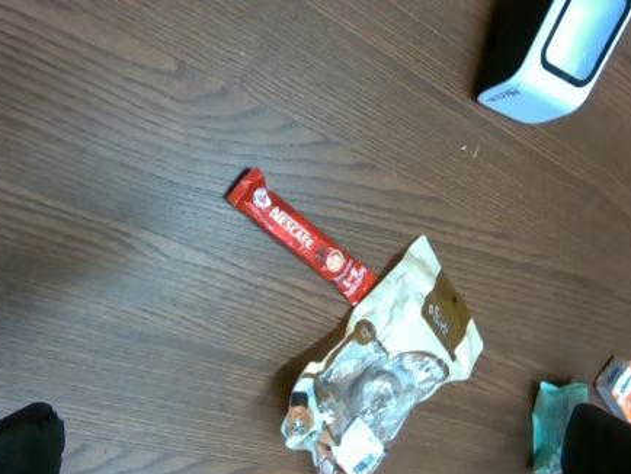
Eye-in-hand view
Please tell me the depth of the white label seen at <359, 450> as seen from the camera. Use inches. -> 16.4 in
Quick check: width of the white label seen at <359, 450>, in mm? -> 39 mm
